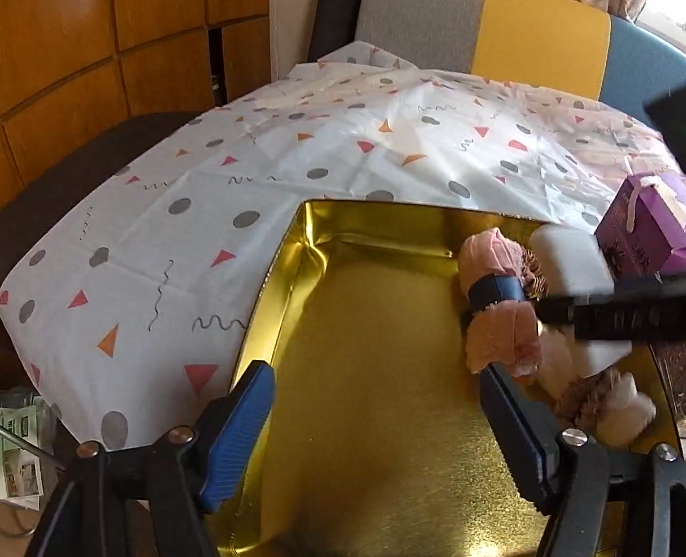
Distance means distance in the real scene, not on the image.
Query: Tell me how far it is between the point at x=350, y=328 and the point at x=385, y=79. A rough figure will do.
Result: 67cm
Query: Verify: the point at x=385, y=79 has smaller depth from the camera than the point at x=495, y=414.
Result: no
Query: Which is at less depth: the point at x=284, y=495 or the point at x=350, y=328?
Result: the point at x=284, y=495
